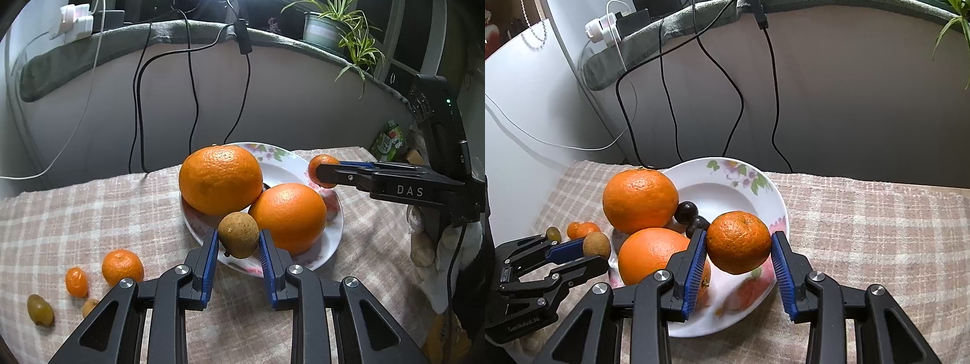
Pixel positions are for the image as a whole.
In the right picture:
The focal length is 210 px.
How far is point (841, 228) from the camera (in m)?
0.171
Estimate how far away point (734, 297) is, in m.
0.136
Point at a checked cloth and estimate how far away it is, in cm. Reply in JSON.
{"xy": [888, 227], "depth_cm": 15.6}
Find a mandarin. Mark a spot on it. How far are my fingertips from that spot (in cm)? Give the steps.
Where the fingertips would meet: pixel (738, 241), depth ≈ 12.9 cm
Mandarin: pixel (738, 242), depth ≈ 10.5 cm
Ahead = object depth - fingertip depth = 10.5 - 12.9 = -2.4 cm
Right of the fingertips ≈ 0.0 cm
Down from the fingertips ≈ -0.6 cm
Total distance = √(ahead² + right² + down²) = √((-2.4)² + 0.0² + (-0.6)²) = 2.5 cm
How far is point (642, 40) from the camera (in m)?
0.272
